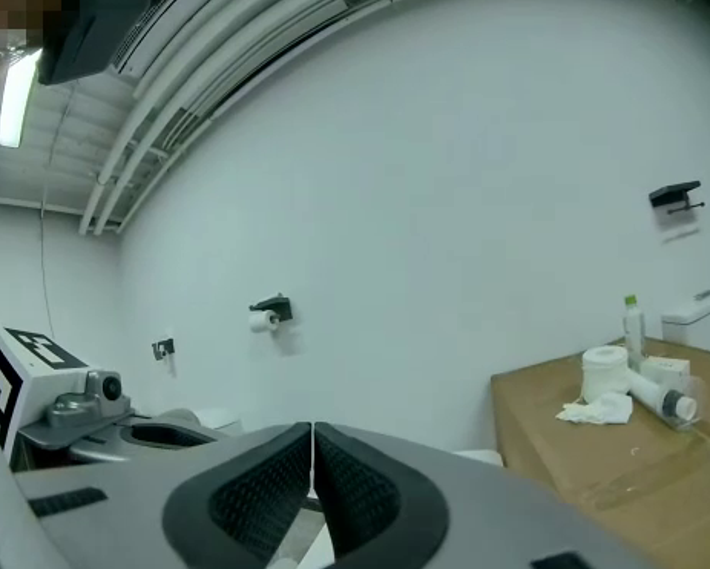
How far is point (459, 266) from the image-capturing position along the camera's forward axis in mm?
781

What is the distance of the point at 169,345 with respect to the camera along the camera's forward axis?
130.8cm

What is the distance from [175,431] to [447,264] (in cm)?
83.2

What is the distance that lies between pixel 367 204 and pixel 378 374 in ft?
2.163

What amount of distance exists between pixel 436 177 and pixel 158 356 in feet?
6.508

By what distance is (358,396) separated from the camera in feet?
2.808

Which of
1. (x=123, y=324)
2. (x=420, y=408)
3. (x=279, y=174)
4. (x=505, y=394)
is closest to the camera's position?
(x=505, y=394)

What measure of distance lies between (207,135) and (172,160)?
0.377m

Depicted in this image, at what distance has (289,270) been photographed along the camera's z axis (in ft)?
3.302

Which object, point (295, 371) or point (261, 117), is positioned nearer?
point (295, 371)

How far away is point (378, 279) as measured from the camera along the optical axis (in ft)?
2.856

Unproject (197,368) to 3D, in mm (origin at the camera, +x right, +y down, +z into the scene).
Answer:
(-1008, 540, 1205)

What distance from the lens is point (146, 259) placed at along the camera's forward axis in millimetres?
1549

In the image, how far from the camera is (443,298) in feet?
2.588

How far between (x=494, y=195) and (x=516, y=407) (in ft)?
2.180

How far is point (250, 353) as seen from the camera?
1052 millimetres

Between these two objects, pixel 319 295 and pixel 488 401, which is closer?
pixel 488 401

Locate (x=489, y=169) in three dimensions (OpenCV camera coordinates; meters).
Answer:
(0.494, -0.414, 0.762)

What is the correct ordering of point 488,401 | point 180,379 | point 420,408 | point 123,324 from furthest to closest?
point 123,324 → point 180,379 → point 420,408 → point 488,401

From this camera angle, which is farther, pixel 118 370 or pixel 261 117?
pixel 118 370

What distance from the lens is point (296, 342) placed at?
96.8 cm

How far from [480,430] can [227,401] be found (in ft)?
4.144

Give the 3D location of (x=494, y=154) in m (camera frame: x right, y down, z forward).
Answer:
(0.522, -0.477, 0.758)
